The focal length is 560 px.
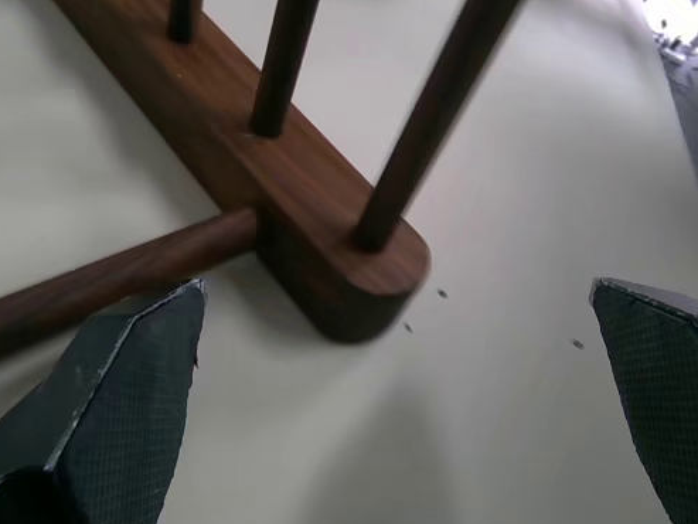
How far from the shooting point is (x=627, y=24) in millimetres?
313

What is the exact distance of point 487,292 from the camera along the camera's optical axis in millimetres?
142

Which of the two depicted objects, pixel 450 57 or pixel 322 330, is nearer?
pixel 450 57

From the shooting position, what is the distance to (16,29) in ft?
0.501

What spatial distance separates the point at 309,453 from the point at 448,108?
6.6 cm

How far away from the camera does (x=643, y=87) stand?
10.41 inches

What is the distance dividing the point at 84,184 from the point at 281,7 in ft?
0.196

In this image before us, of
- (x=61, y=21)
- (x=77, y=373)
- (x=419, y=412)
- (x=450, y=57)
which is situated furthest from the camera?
(x=61, y=21)

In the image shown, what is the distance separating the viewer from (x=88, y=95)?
0.145 meters

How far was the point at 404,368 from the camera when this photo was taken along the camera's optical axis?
0.121 metres

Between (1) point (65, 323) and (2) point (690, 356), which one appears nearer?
(2) point (690, 356)

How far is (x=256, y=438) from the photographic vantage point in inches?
3.96

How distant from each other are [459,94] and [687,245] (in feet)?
0.446

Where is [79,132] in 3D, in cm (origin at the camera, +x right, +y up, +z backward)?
(-6.6, 3.2, -13.6)

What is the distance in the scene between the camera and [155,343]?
80 mm

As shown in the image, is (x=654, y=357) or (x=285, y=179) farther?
(x=285, y=179)

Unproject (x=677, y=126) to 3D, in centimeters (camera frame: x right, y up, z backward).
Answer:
(14.6, 6.0, -24.5)

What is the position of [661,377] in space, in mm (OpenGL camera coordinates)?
(45, -17, -80)

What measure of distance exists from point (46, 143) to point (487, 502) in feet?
0.410

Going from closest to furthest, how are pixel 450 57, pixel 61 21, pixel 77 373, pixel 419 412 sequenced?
pixel 77 373 < pixel 450 57 < pixel 419 412 < pixel 61 21

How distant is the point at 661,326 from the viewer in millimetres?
80

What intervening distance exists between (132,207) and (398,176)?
0.203 ft

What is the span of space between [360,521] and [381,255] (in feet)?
0.167
